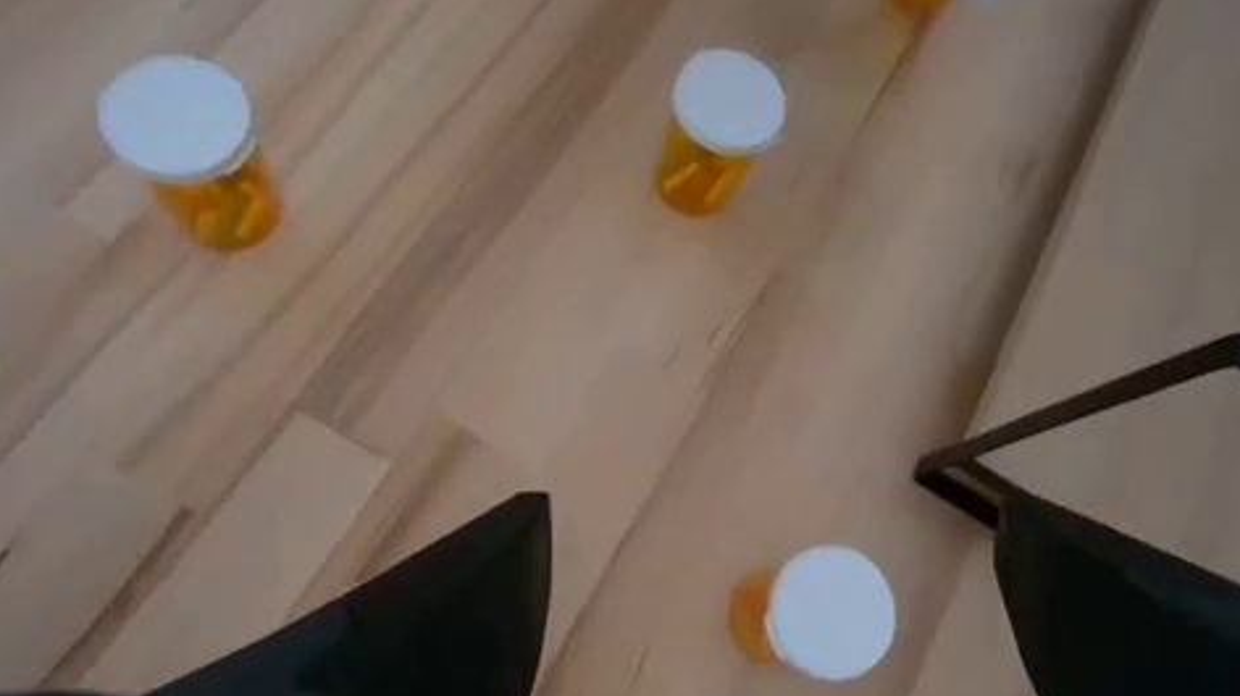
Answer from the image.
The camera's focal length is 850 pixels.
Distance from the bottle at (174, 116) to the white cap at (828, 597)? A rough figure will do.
~275mm
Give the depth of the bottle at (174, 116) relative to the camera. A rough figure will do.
~283mm
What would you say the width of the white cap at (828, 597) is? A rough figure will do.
~45mm
